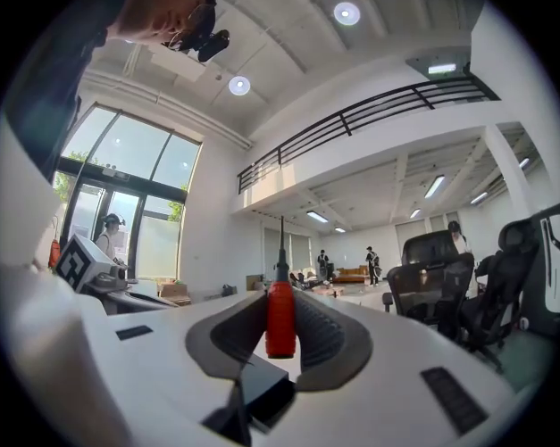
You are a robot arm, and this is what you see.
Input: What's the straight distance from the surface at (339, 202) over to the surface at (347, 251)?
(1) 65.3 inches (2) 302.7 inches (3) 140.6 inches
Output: 3
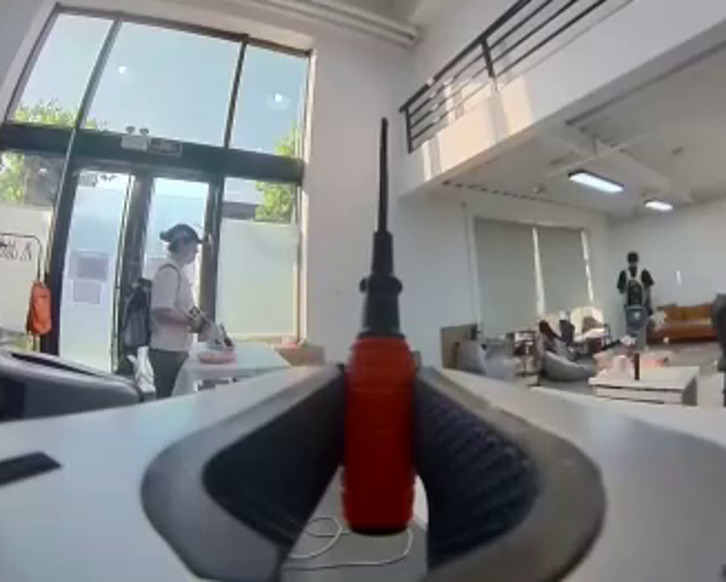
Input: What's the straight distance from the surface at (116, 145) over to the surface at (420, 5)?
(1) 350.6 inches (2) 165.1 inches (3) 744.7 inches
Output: 2
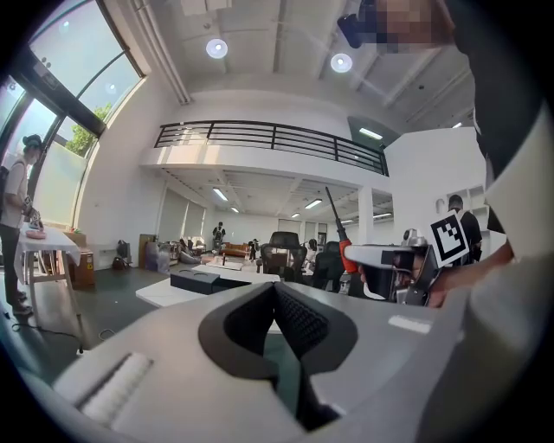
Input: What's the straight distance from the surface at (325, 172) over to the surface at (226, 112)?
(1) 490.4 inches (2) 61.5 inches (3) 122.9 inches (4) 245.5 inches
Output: 3
